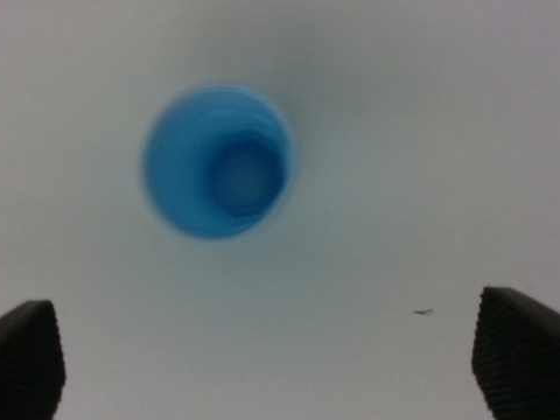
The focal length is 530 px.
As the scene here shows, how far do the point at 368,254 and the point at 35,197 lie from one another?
0.198 metres

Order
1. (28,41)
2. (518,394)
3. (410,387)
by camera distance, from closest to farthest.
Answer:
(518,394) → (410,387) → (28,41)

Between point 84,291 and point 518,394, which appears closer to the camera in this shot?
point 518,394

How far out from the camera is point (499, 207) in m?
0.284

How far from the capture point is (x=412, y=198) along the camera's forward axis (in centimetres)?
28.9

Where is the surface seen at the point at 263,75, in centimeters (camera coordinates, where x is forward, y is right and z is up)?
(29.9, -1.0, 7.6)

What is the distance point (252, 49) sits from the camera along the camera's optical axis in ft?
0.987

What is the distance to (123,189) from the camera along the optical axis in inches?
11.93

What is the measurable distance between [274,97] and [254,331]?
132mm

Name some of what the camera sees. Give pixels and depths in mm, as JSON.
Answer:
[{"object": "cup", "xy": [218, 162], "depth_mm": 296}]

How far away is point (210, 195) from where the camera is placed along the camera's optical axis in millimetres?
295

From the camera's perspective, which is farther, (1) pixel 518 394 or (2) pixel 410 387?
(2) pixel 410 387

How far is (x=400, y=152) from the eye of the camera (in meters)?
0.290

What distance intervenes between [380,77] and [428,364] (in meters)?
0.155

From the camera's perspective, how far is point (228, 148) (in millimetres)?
295

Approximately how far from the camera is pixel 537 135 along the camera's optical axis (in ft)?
0.931

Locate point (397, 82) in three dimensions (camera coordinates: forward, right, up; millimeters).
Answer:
(292, 63, 69)

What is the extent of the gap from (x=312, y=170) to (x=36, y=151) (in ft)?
0.545
